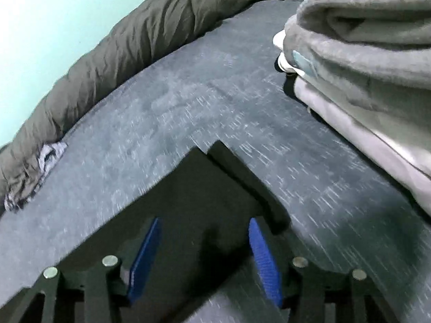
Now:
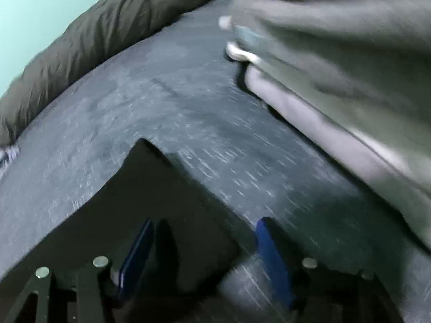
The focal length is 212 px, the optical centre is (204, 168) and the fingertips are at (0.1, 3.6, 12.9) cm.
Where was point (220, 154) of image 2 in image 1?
[276, 148]
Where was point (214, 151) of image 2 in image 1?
[271, 146]
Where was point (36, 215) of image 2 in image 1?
[95, 204]
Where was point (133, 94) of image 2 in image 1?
[188, 96]
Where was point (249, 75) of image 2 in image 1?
[298, 86]
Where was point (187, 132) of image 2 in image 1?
[246, 130]
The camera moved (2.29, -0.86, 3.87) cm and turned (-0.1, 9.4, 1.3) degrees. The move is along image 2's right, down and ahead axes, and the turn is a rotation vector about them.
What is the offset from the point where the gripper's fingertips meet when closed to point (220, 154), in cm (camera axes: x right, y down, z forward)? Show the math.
Match in image 1: (276, 148)
Lens distortion: too large to triangulate
Estimated depth: about 16.1 cm
Right of the camera = (x - centre x) * depth / focal length = (220 - 204) * 16.1 / 212 = 1.2 cm
Down from the camera = (y - centre y) * depth / focal length = (154 - 168) * 16.1 / 212 = -1.1 cm
Offset = (right, down, depth) - fingertips = (1.2, -1.1, 16.1) - (0.1, 3.6, 12.9) = (1.1, -4.7, 3.2) cm
Is that point where the fingertips would close? no
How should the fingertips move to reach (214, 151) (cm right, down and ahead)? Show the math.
Match in image 1: (271, 146)
Lens distortion: too large to triangulate
Estimated depth: about 16.5 cm
Right of the camera = (x - centre x) * depth / focal length = (214 - 204) * 16.5 / 212 = 0.8 cm
Down from the camera = (y - centre y) * depth / focal length = (151 - 168) * 16.5 / 212 = -1.3 cm
Offset = (right, down, depth) - fingertips = (0.8, -1.3, 16.5) - (0.1, 3.6, 12.9) = (0.7, -4.9, 3.6) cm
Is that point where the fingertips would close? no
